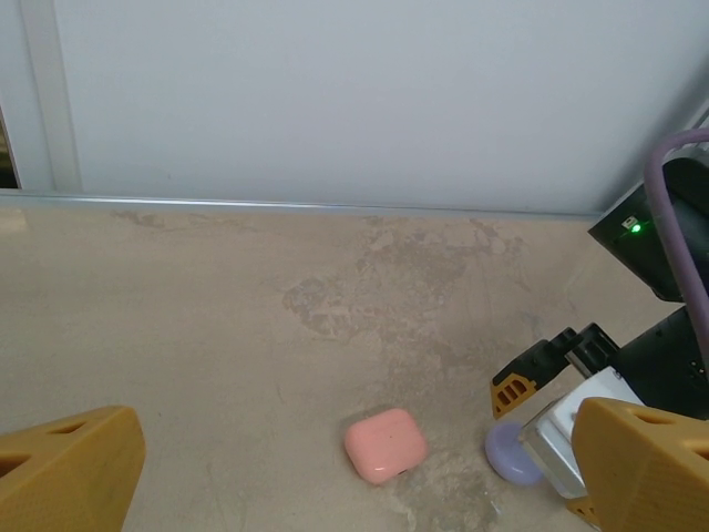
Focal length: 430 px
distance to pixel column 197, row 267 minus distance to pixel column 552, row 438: 200 millimetres.
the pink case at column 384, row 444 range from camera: 312 millimetres.
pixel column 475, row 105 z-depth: 630 millimetres.
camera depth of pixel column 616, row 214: 244 millimetres.
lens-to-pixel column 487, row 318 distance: 481 millimetres.
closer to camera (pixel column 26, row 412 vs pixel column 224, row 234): Pixel column 26, row 412.
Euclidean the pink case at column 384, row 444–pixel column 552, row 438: 125 millimetres.
